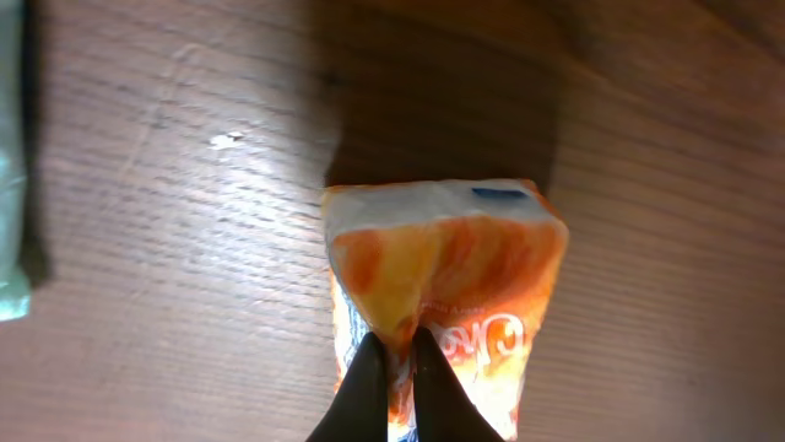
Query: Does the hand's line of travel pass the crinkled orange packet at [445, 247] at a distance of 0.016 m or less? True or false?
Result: false
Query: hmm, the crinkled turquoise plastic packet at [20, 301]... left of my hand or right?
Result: Aligning the TCP with the crinkled turquoise plastic packet at [20, 301] requires a shift to the left.
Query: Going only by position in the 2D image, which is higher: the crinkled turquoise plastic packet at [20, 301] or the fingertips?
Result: The crinkled turquoise plastic packet at [20, 301] is higher in the 2D image.
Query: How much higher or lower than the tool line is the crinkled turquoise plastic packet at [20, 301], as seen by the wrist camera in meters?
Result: In the eye-in-hand camera, the up/down gap between the gripper's aim and the crinkled turquoise plastic packet at [20, 301] is 0.013 m up.
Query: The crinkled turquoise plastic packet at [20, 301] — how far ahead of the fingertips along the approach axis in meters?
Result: To be level with the crinkled turquoise plastic packet at [20, 301], the gripper must still advance 0.006 m.
